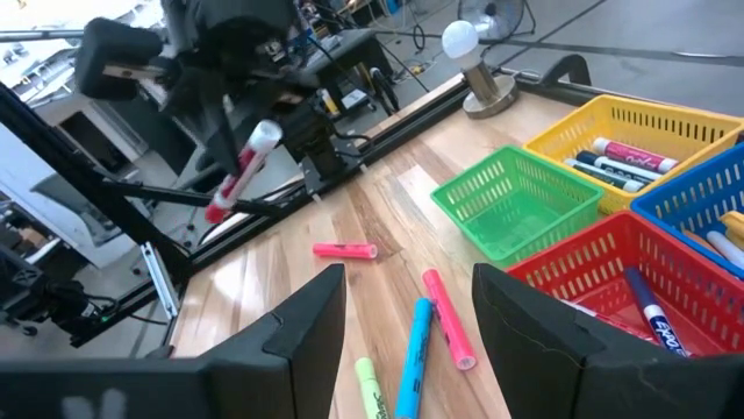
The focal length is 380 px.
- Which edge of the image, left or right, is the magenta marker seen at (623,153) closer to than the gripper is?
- right
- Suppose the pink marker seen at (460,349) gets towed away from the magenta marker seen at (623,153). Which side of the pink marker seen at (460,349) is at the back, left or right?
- right
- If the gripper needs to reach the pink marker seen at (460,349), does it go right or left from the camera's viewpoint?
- right
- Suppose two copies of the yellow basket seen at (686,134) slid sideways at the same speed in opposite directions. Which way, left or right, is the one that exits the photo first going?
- right
